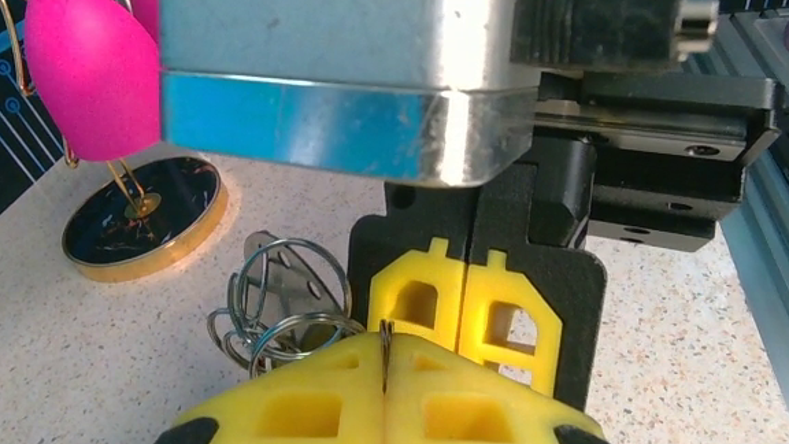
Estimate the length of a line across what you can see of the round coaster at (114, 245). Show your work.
Actual size: about 14.6 cm
Edges: (70, 258), (221, 183)
Size in pixels = sqrt((221 - 70)^2 + (258 - 183)^2) = 169 px
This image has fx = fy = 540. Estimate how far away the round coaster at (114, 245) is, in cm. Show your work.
Depth = focal length * actual size / size in pixels = 540 * 14.6 / 169 = 46.7 cm
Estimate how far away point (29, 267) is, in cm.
50.2
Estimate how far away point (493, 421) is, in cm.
7.1
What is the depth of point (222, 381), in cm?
36.3
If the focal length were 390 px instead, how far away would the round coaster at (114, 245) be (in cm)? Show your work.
Depth = focal length * actual size / size in pixels = 390 * 14.6 / 169 = 33.7 cm
